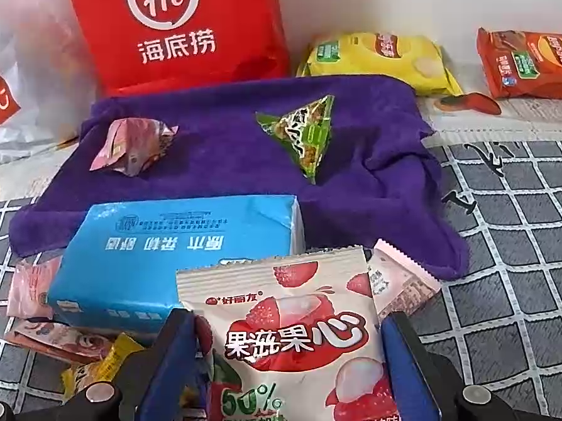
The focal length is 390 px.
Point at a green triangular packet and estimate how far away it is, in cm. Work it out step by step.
Pixel: (303, 131)
Edges: (295, 109), (315, 182)
Apparent size = sqrt((315 - 295)^2 + (182 - 109)^2) = 76 px
Actual size ≈ 6.4 cm
Distance = focal length * actual size / apparent size = 390 * 6.4 / 76 = 32.8 cm
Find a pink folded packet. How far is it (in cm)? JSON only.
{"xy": [131, 150], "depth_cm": 33.3}
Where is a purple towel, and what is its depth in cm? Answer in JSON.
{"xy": [231, 163], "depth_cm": 35.9}
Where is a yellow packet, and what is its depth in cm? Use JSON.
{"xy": [376, 59], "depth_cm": 41.1}
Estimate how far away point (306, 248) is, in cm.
28.0
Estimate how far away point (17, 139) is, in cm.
43.3
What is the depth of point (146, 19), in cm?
37.0
